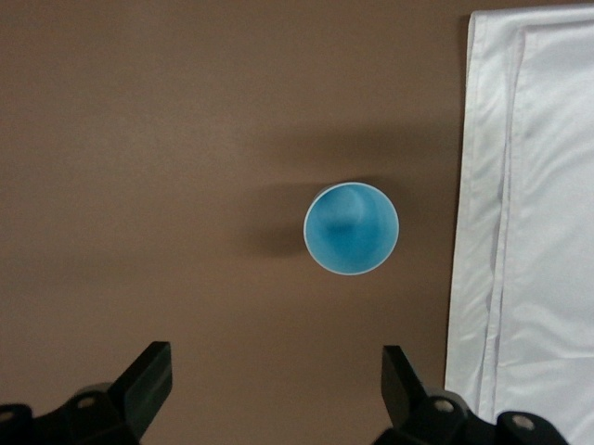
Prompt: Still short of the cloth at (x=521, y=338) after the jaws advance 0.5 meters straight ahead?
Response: no

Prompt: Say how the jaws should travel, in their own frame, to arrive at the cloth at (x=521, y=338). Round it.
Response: 0.26 meters right; 0.09 meters down; 0.23 meters forward

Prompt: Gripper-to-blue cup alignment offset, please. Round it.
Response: 0.06 meters right; 0.04 meters up

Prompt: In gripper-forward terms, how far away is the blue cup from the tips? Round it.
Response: 0.21 meters

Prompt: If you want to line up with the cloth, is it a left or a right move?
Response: right

